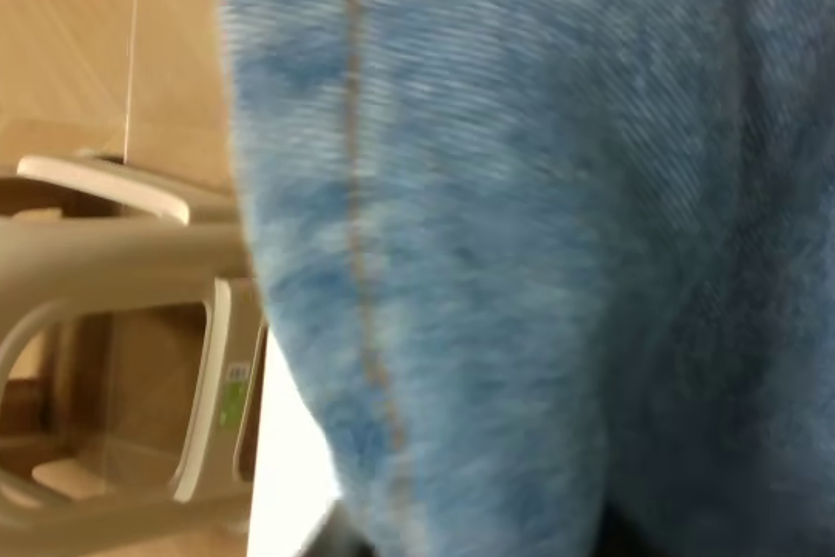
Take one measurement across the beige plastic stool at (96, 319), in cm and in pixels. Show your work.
Actual size ≈ 30.9 cm
Opposite edges: (96, 161), (96, 550)
Size in the image = 550 - 161 = 389 px
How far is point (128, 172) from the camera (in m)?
0.777
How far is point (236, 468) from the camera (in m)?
0.832
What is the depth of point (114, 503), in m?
0.739
